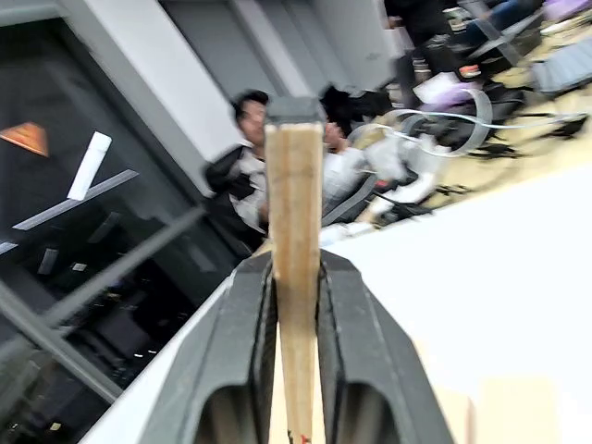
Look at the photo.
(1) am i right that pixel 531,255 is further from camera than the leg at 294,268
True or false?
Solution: True
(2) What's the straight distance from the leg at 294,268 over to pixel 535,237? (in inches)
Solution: 11.7 in
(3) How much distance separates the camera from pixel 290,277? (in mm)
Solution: 80 mm
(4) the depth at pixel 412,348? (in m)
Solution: 0.061 m
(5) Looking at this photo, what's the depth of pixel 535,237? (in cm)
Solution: 26.8 cm
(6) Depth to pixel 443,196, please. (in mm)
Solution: 433 mm
